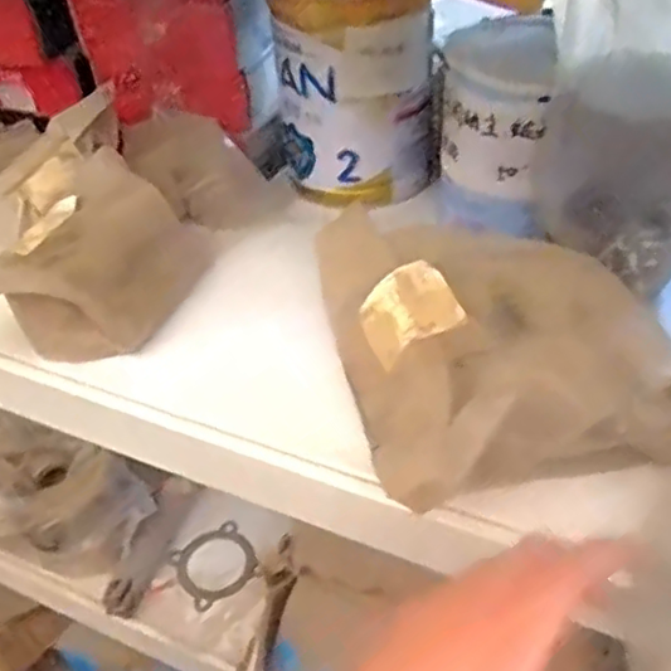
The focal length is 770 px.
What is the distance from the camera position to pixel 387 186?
0.622m

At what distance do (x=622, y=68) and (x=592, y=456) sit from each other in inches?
8.87

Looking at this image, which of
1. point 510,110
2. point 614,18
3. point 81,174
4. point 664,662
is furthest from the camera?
point 81,174

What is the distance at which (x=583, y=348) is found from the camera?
39.1 centimetres

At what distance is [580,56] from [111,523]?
0.609m

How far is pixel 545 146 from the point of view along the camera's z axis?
1.624 ft

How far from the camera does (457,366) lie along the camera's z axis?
0.390 m

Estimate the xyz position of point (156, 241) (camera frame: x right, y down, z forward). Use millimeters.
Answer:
(-127, -67, 550)

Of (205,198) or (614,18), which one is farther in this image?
(205,198)

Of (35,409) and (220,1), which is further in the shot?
(220,1)

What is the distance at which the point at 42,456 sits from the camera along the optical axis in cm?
81.3

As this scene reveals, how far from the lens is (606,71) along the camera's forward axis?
0.446 metres

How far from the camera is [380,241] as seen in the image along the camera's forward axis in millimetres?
469

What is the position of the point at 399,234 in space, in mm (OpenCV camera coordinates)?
(39, -61, 468)

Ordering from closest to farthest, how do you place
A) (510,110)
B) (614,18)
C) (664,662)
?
(664,662) < (614,18) < (510,110)

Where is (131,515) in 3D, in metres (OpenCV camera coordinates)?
(-0.206, 0.182, 0.783)

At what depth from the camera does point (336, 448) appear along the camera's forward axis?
0.434 meters

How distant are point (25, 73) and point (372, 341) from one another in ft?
1.433

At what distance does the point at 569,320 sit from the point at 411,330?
0.280 ft

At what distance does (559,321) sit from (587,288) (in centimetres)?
3.3

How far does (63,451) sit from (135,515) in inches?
4.33

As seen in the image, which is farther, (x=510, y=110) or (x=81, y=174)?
(x=81, y=174)

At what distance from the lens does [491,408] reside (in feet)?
1.145
